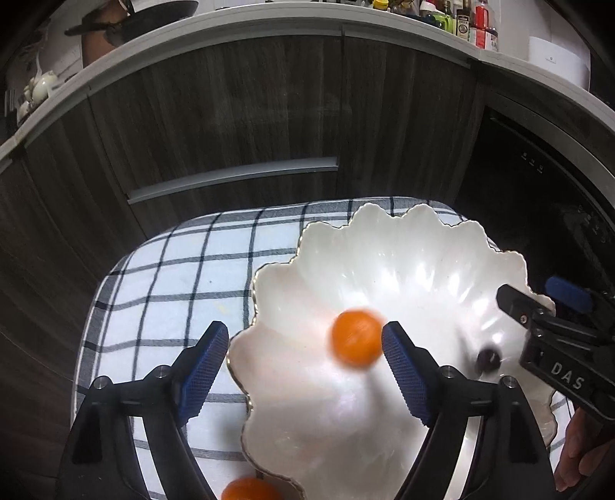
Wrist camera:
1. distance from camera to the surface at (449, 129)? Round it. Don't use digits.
Forty-nine centimetres
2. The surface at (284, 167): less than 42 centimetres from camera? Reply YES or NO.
NO
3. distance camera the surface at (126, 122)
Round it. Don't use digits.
Thirty-six centimetres
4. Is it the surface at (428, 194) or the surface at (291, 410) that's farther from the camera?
The surface at (428, 194)
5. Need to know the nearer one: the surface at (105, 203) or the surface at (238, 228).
The surface at (238, 228)
